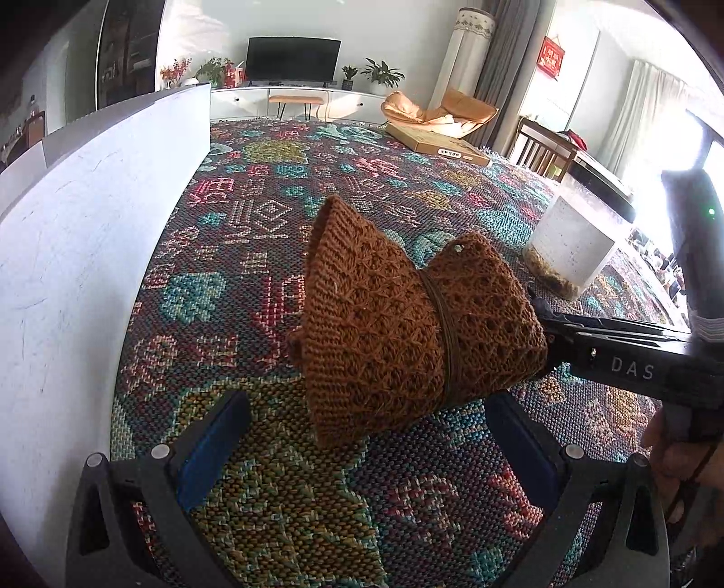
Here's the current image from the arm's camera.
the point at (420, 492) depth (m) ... 0.099
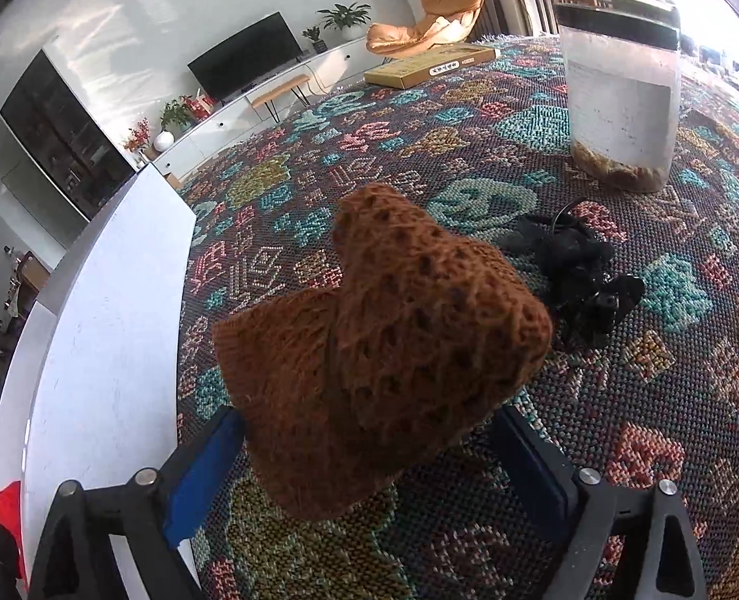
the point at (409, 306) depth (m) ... 0.070
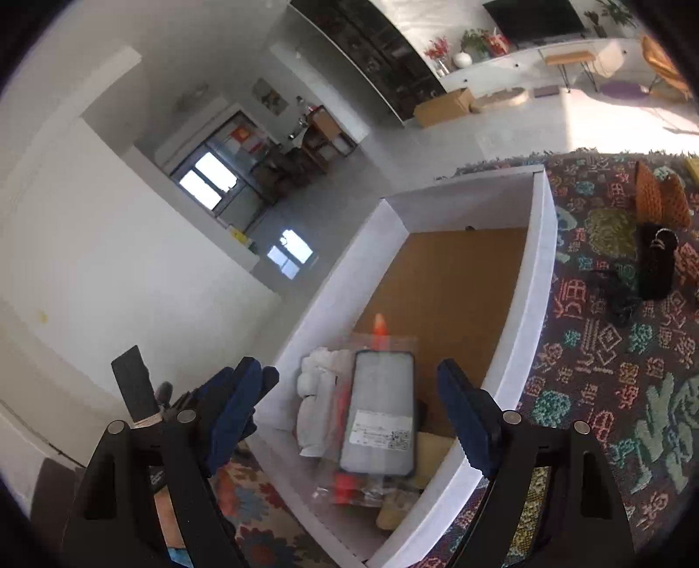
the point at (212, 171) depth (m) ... 4.169
